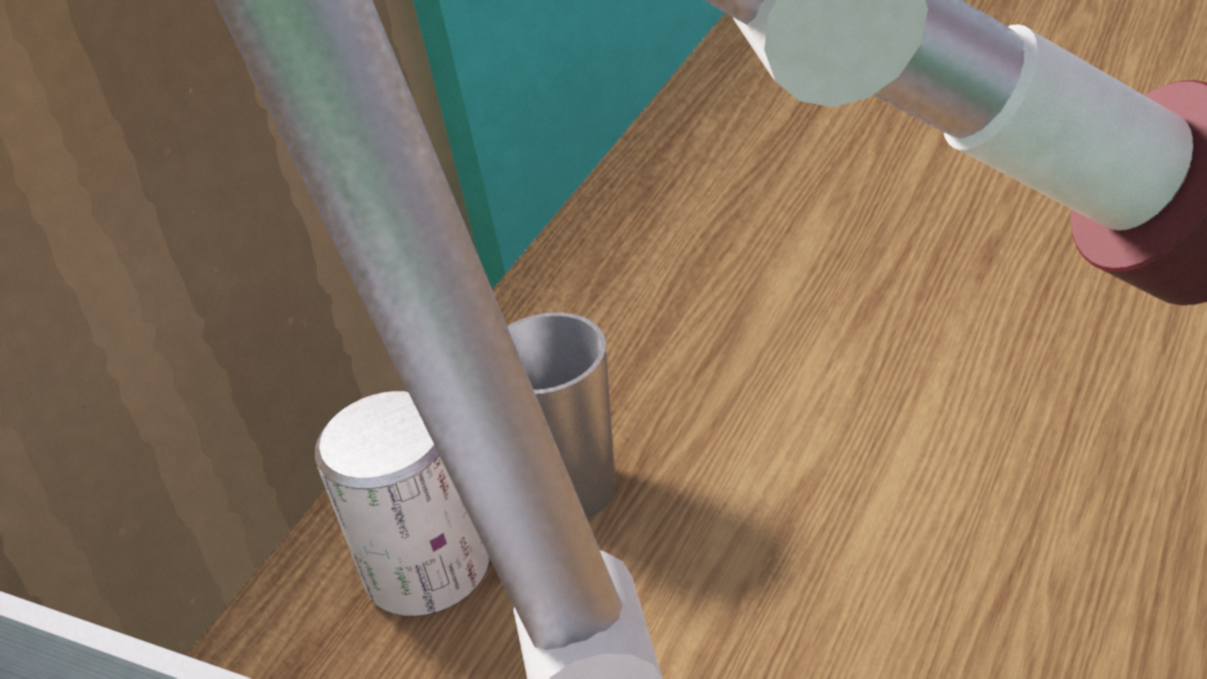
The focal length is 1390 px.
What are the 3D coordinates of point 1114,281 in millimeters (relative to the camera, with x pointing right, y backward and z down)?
(336, -915, -38)

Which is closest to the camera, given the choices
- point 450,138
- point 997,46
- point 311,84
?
point 311,84

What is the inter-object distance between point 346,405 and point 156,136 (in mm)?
372

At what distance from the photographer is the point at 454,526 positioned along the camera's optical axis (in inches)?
29.59

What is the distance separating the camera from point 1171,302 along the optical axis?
514mm

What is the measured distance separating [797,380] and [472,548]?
0.24m

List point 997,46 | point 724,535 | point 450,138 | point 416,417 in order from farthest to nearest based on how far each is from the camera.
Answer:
point 450,138 → point 724,535 → point 416,417 → point 997,46

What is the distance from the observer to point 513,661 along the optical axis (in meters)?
0.75

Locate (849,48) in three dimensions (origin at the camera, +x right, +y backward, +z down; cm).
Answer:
(7.6, -43.0, -9.0)

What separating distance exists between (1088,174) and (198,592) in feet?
3.09

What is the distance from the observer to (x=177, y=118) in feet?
3.57

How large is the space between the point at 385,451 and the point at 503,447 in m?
0.26

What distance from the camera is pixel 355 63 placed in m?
0.39

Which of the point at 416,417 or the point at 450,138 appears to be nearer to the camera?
the point at 416,417

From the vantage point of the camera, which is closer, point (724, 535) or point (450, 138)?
point (724, 535)

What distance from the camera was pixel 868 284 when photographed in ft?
3.12

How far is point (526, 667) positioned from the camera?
56.7cm

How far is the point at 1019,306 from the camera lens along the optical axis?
910 mm

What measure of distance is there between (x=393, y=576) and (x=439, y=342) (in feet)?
1.12

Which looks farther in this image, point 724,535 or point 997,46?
point 724,535

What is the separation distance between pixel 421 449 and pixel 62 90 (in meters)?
0.45

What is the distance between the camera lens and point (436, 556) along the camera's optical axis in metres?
0.75

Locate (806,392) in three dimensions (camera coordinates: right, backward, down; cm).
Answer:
(12.8, -87.6, 3.4)
